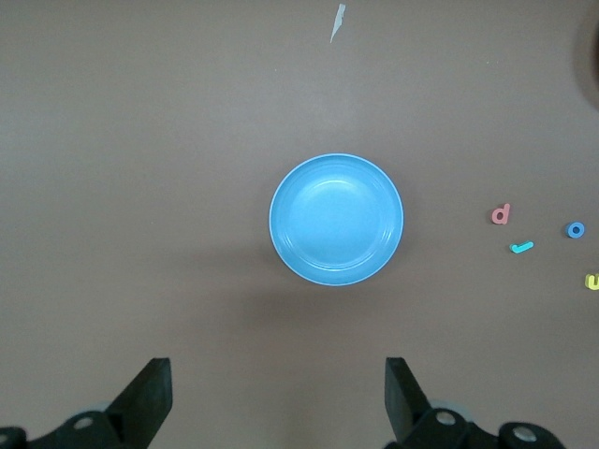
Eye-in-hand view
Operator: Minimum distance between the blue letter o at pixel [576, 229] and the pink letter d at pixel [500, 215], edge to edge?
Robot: 9 cm
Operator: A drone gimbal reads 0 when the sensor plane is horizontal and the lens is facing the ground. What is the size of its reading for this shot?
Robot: 8 degrees
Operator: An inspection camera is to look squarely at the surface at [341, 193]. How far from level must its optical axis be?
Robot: 89 degrees
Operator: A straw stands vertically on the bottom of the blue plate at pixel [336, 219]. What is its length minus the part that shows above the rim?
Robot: 2 cm
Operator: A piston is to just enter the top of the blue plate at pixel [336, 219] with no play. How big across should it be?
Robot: 18 cm
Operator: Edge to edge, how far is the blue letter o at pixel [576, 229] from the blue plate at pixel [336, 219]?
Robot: 26 cm
